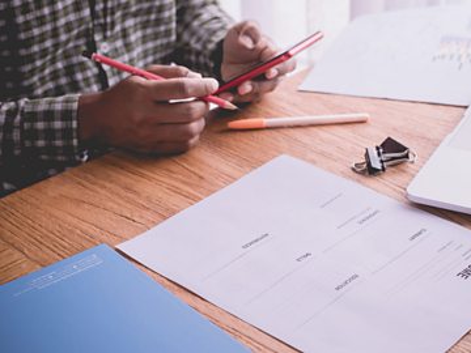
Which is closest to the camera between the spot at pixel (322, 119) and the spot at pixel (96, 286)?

spot at pixel (96, 286)

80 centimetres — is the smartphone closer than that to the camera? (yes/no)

no

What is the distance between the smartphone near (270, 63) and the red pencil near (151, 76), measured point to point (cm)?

12.3

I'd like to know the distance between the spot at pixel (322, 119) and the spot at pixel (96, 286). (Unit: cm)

32.1

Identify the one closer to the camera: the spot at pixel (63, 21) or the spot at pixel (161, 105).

spot at pixel (161, 105)

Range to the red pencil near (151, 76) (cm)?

113.8

